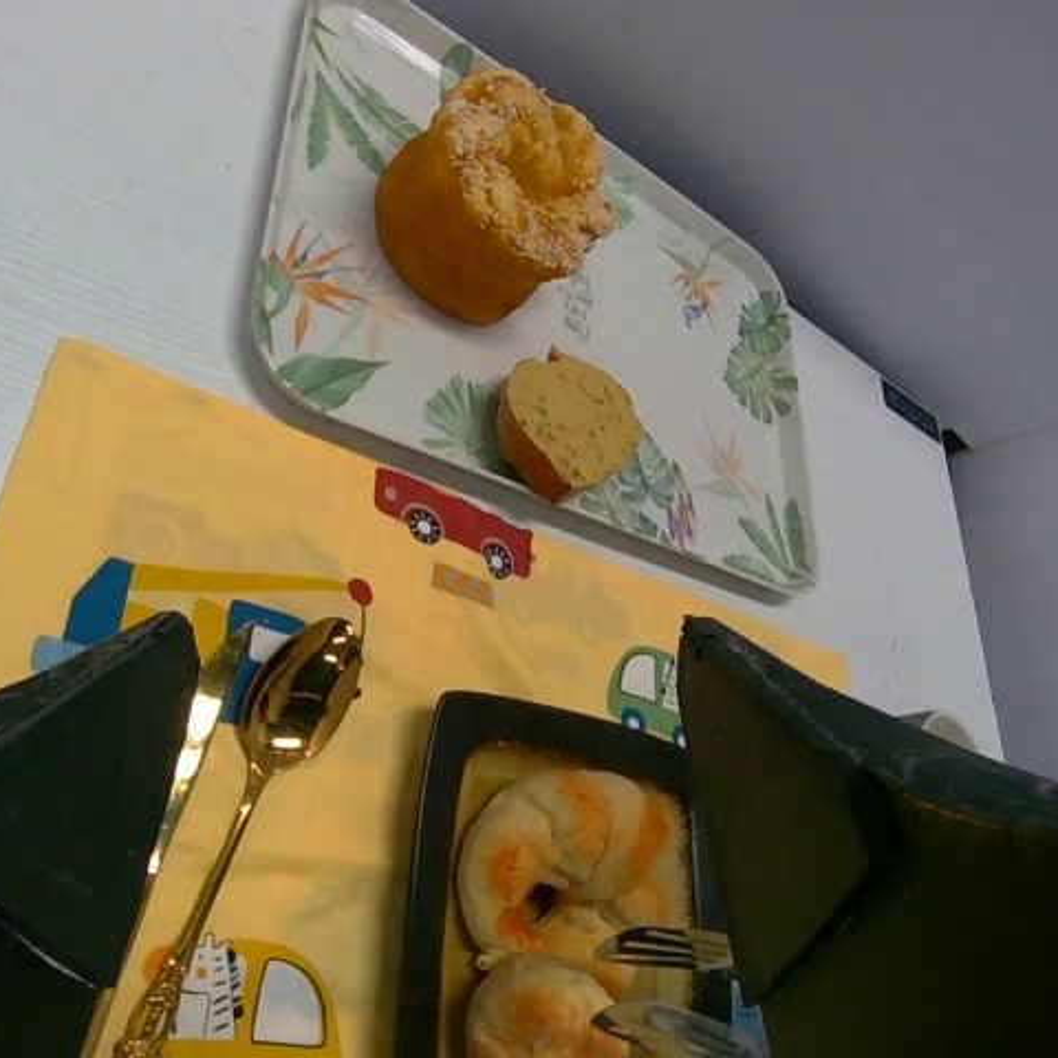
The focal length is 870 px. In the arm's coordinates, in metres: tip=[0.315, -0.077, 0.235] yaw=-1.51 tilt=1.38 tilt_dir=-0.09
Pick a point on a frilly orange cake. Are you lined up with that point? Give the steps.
Frilly orange cake: pixel (492, 208)
Spot straight below the gripper: (69, 792)
Offset right in the image ~ 0.117 m
Offset up in the image ~ 0.275 m
Image right, in the arm's axes = (cos(yaw), sin(yaw)) = (cos(-1.51), sin(-1.51)) = (0.061, -0.998)
Image up, in the arm's axes = (-sin(yaw), cos(yaw)) = (0.998, 0.061)
Move = offset right * image right + offset up * image up = 0.117 * (0.061, -0.998) + 0.275 * (0.998, 0.061) = (0.282, -0.100) m
Target = tip + move = (0.315, -0.077) + (0.282, -0.100) = (0.597, -0.177) m
Length of the move = sqrt(0.282**2 + (-0.100)**2) = 0.299 m
Lined up (within 0.02 m)? 0.299 >= 0.02, so no
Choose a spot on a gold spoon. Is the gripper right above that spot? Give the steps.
Gold spoon: pixel (300, 693)
Spot straight below the gripper: (69, 792)
Offset right in the image ~ 0.073 m
Offset up in the image ~ 0.043 m
Image right, in the arm's axes = (cos(yaw), sin(yaw)) = (cos(-1.51), sin(-1.51)) = (0.061, -0.998)
Image up, in the arm's axes = (-sin(yaw), cos(yaw)) = (0.998, 0.061)
Move = offset right * image right + offset up * image up = 0.073 * (0.061, -0.998) + 0.043 * (0.998, 0.061) = (0.047, -0.070) m
Target = tip + move = (0.315, -0.077) + (0.047, -0.070) = (0.362, -0.147) m
Length of the move = sqrt(0.047**2 + (-0.070)**2) = 0.084 m
Lined up (within 0.02 m)? 0.084 >= 0.02, so no
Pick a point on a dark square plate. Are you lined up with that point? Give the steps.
Dark square plate: pixel (472, 721)
Spot straight below the gripper: (69, 792)
Offset right in the image ~ 0.159 m
Offset up in the image ~ 0.044 m
Image right, in the arm's axes = (cos(yaw), sin(yaw)) = (cos(-1.51), sin(-1.51)) = (0.061, -0.998)
Image up, in the arm's axes = (-sin(yaw), cos(yaw)) = (0.998, 0.061)
Move = offset right * image right + offset up * image up = 0.159 * (0.061, -0.998) + 0.044 * (0.998, 0.061) = (0.054, -0.156) m
Target = tip + move = (0.315, -0.077) + (0.054, -0.156) = (0.369, -0.233) m
Length of the move = sqrt(0.054**2 + (-0.156)**2) = 0.165 m
Lined up (within 0.02 m)? 0.165 >= 0.02, so no
